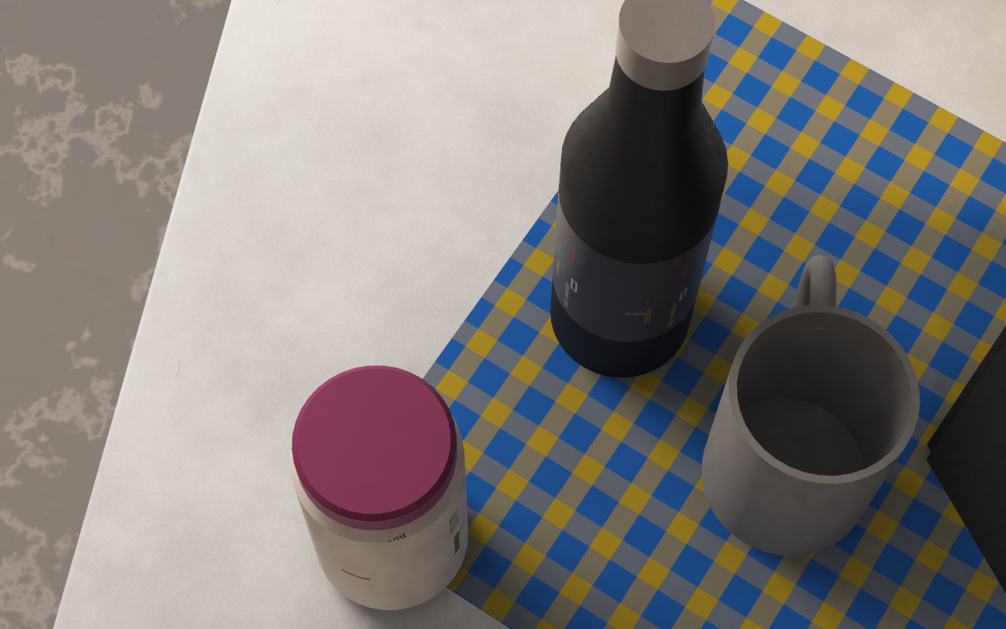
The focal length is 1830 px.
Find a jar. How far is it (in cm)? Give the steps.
Pixel: (382, 486)
Endpoints: (303, 513), (464, 460)
Size in pixels = sqrt((464 - 303)^2 + (513 - 460)^2) = 169 px
Physical size: about 5.9 cm
Depth = focal length * physical size / size in pixels = 1830 * 5.9 / 169 = 63.9 cm
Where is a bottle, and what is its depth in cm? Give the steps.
Pixel: (639, 196)
Endpoints: (559, 180), (722, 193)
Size in pixels = sqrt((722 - 559)^2 + (193 - 180)^2) = 164 px
Physical size: about 5.8 cm
Depth = focal length * physical size / size in pixels = 1830 * 5.8 / 164 = 64.7 cm
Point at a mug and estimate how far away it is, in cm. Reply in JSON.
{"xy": [810, 421], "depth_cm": 76.0}
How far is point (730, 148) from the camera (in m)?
0.814
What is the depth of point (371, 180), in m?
0.808
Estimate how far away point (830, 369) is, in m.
0.726
